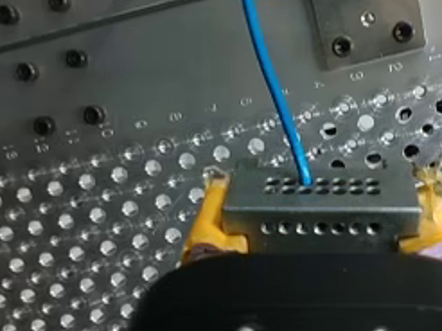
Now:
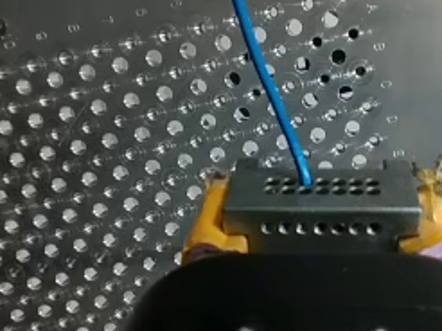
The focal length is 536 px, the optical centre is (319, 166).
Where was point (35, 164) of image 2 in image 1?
[126, 252]
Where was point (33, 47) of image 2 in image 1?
[131, 135]
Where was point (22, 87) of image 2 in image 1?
[118, 175]
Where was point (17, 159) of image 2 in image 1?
[107, 247]
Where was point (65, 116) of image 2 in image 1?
[161, 204]
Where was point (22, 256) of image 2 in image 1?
out of view
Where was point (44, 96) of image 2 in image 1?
[140, 184]
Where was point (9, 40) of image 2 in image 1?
[108, 128]
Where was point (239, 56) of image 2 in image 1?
[345, 144]
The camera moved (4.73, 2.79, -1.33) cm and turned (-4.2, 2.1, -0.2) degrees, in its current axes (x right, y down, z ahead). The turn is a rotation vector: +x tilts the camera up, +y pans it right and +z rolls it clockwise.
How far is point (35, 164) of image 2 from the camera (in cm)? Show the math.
Same point in image 1: (126, 252)
Lens distortion: small
Corrected for the turn = (126, 252) rotated by (4.2, -2.1, 0.2) degrees = (105, 212)
Disparity in x = 105 - 35 = 70 px
Pixels from centre = 105 - 319 = -214 px
Depth = (focal length · move right - pixels from centre · move ahead) / disparity = (536 · 4.73 - (-214) · (-1.33)) / 70 = (2535.28 - 284.62) / 70 = 2250.66 / 70 = 32.2 cm
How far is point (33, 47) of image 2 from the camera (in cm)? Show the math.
Same point in image 1: (131, 135)
Lens distortion: small
Corrected for the turn = (131, 135) rotated by (4.2, -2.1, 0.2) degrees = (107, 94)
Disparity in x = 107 - 33 = 74 px
Pixels from centre = 107 - 319 = -212 px
Depth = (focal length · move right - pixels from centre · move ahead) / disparity = (536 · 4.73 - (-212) · (-1.33)) / 74 = (2535.28 - 281.96) / 74 = 2253.32 / 74 = 30.5 cm
